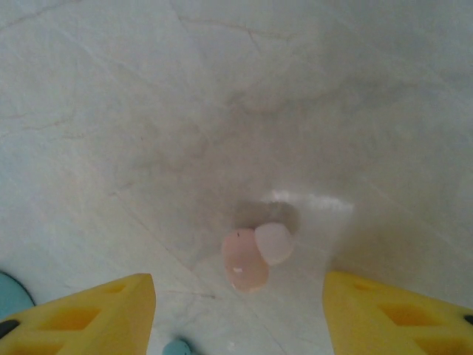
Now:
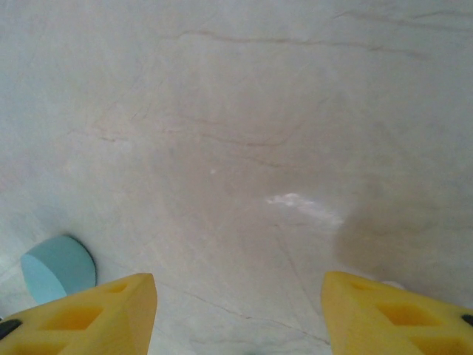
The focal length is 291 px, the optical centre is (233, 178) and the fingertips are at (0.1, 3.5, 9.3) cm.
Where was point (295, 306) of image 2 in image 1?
[172, 268]
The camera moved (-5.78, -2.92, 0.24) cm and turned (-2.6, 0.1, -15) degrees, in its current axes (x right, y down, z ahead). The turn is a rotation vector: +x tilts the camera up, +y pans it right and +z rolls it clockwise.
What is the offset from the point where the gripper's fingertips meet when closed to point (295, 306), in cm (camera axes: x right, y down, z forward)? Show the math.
Match in image 1: (172, 268)
Lens distortion: small
Without the rotation = (172, 268) rotated by (2.6, -0.1, 15) degrees = (153, 235)
Shift in x = 153 - 295 = -142 px
Pixels from centre = 153 - 233 = -80 px
Depth = (focal length · move right - pixels from centre · move ahead) / shift = (291 · (-5.78) - (-80) · 0.24) / (-142) = (-1681.98 - (-19.2)) / (-142) = -1662.78 / (-142) = 11.7 cm
Right of the camera = (x - centre x) · depth / focal length = (295 - 233) · 11.7 / 291 = 2.5 cm
Down from the camera = (y - centre y) · depth / focal length = (306 - 178) · 11.7 / 291 = 5.1 cm
From the fingertips = (right, down, depth) - fingertips = (2.5, 5.1, 11.7) - (0.1, 3.5, 9.3) = (2.4, 1.6, 2.4) cm
Between the fingers? no
